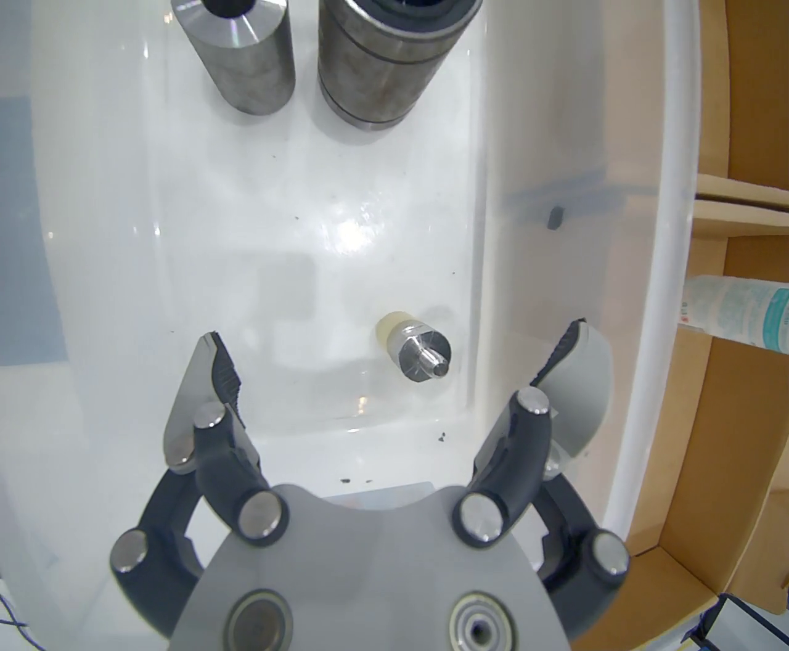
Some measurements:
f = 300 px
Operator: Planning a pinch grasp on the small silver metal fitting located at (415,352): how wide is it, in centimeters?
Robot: 2
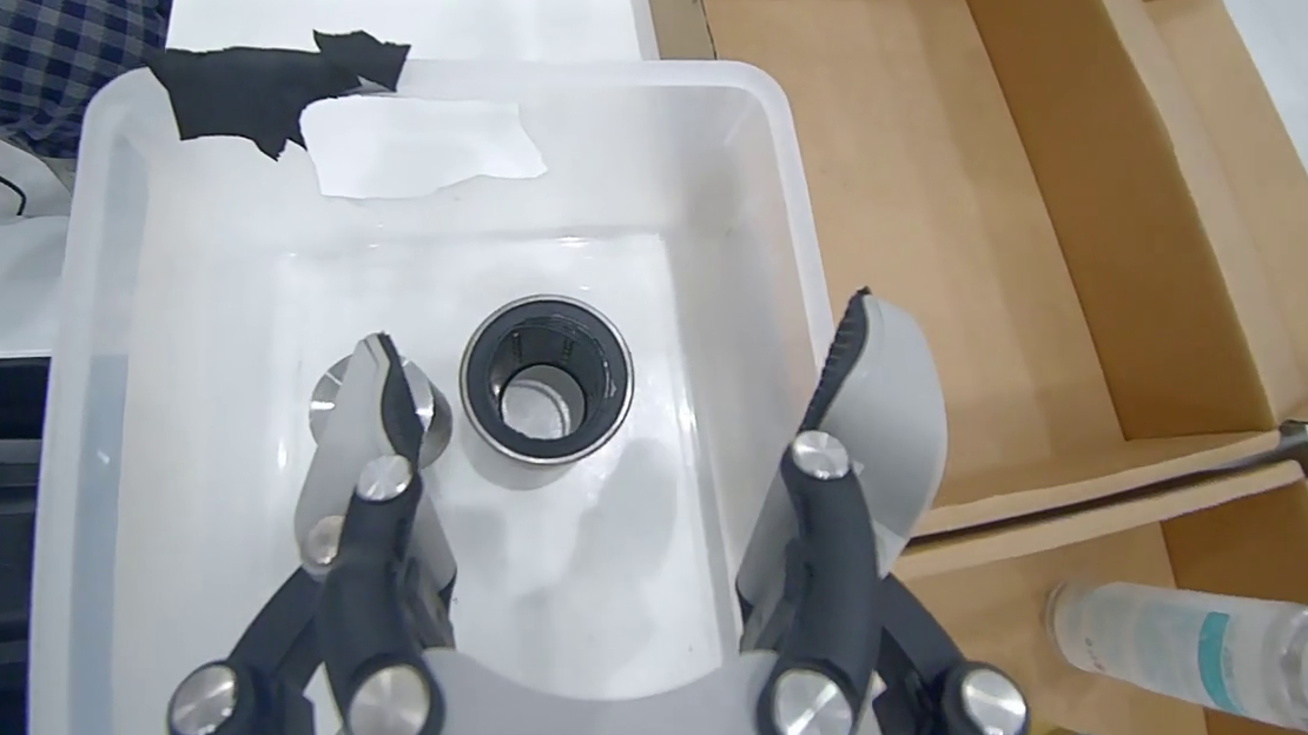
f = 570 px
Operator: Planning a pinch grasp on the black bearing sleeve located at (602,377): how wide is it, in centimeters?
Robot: 5
